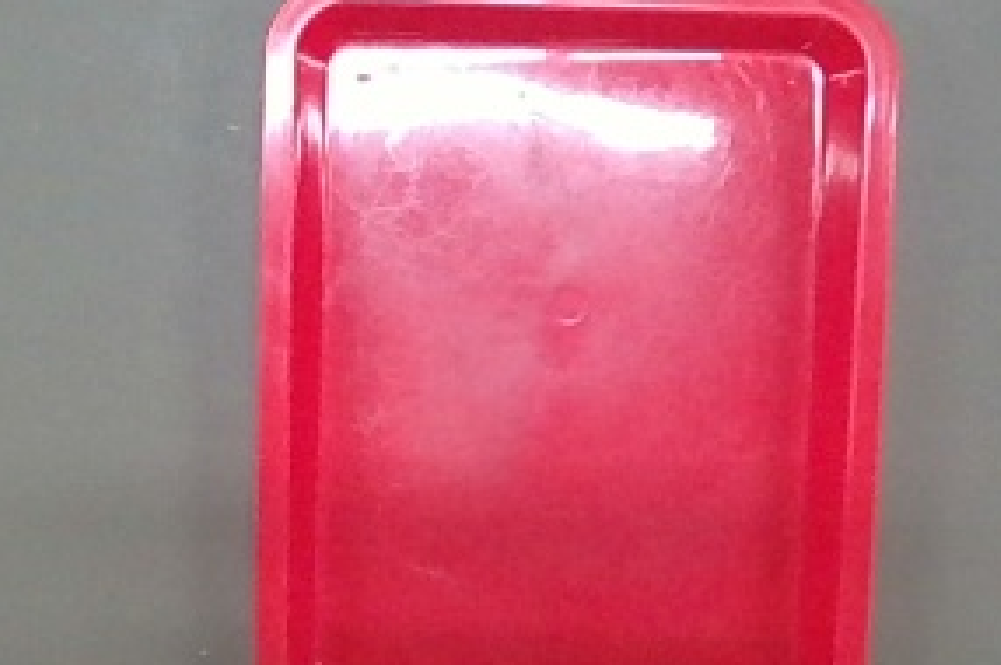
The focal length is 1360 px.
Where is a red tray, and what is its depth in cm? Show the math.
Location: (579, 215)
Opposite edges: (265, 359), (881, 374)
Apparent size = √((881 − 265)² + (374 − 359)²) = 616 px
True size ≈ 26.3 cm
Depth = focal length × true size ÷ apparent size = 1360 × 26.3 ÷ 616 = 58.1 cm
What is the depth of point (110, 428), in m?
0.608
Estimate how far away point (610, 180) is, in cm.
59.5
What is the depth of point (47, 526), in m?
0.613
